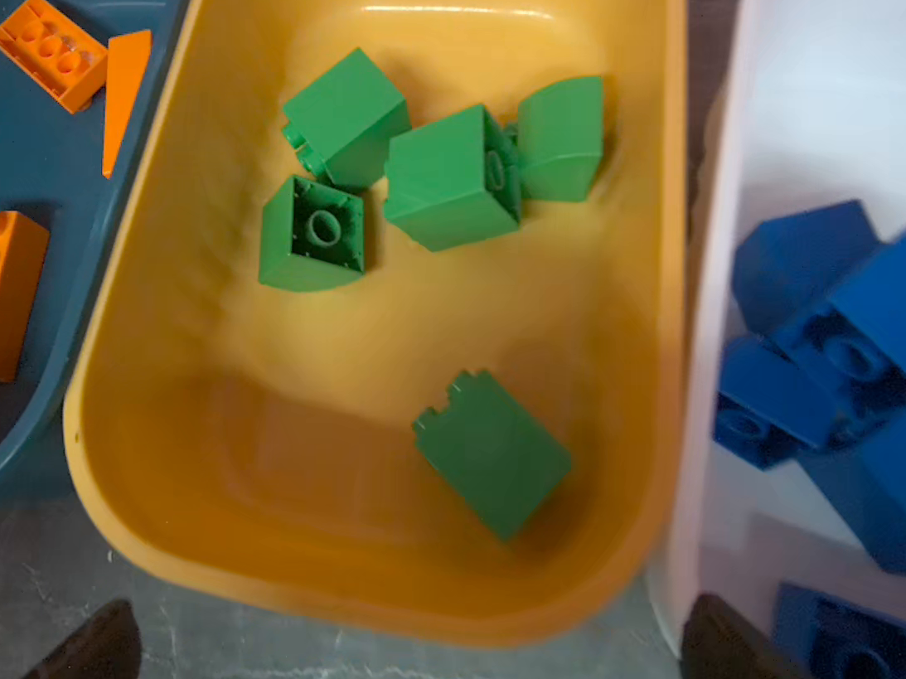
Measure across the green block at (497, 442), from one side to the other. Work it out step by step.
Physical size ≈ 3.1 cm
Edges: (453, 488), (527, 413)
Apparent size = sqrt((527 - 453)^2 + (488 - 413)^2) = 105 px
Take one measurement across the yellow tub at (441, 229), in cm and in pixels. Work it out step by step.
Physical size ≈ 16.2 cm
Edges: (137, 176), (683, 272)
Apparent size = sqrt((683 - 137)^2 + (272 - 176)^2) = 554 px
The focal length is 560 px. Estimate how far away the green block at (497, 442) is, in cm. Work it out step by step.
Distance from the camera = focal length * physical size / apparent size = 560 * 3.1 / 105 = 16.5 cm
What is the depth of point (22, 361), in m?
0.231
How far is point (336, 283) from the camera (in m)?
0.220
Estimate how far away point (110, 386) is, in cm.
16.5
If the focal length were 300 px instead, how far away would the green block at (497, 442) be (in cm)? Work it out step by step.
Distance from the camera = focal length * physical size / apparent size = 300 * 3.1 / 105 = 8.9 cm
